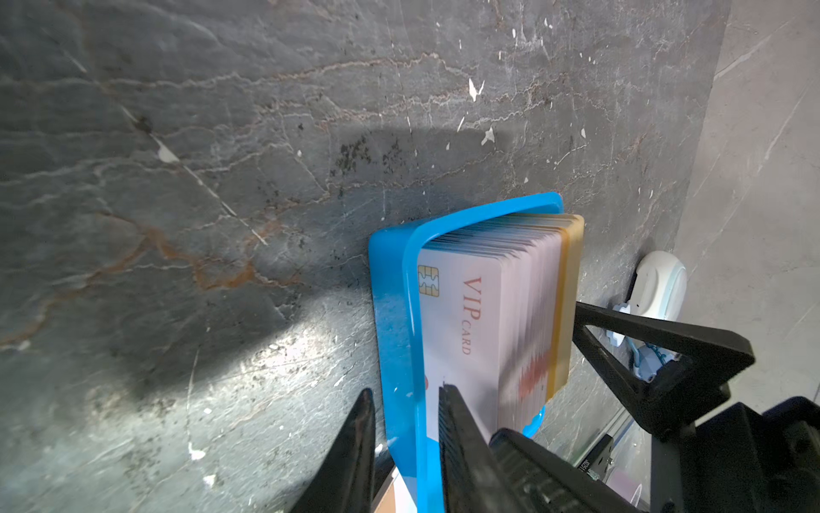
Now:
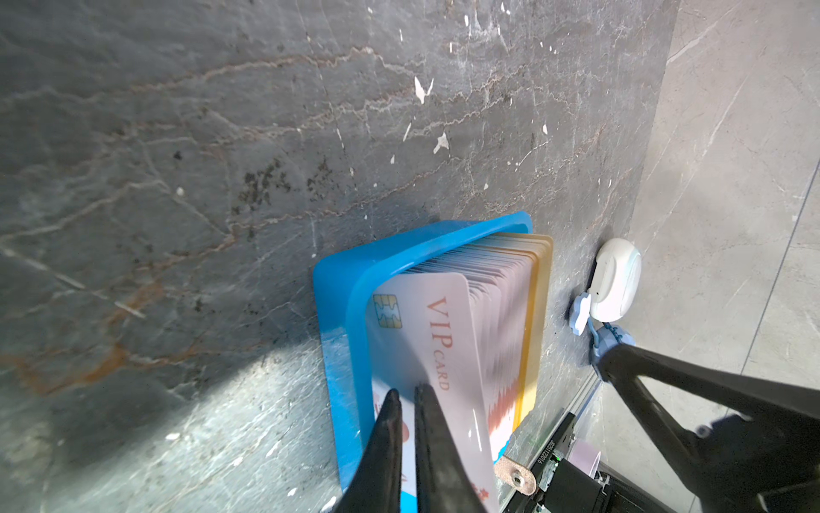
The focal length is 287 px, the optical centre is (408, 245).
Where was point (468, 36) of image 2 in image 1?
[515, 46]
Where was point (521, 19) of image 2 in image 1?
[562, 32]
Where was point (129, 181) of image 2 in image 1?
[270, 142]
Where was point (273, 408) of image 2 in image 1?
[342, 344]
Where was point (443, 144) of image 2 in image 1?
[490, 137]
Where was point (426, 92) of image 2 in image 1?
[477, 92]
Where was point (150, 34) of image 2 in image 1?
[294, 39]
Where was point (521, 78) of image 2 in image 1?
[561, 84]
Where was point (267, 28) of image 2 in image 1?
[365, 37]
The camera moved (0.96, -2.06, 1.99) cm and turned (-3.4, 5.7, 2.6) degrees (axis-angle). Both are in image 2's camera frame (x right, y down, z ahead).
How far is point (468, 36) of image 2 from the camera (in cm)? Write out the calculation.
Same point in image 1: (515, 46)
Lens distortion: small, but non-square pixels can throw off triangulation
Depth ≈ 13.2 cm
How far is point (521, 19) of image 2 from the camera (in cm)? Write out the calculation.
Same point in image 1: (562, 32)
Lens distortion: small, but non-square pixels can throw off triangulation
Depth ≈ 15.6 cm
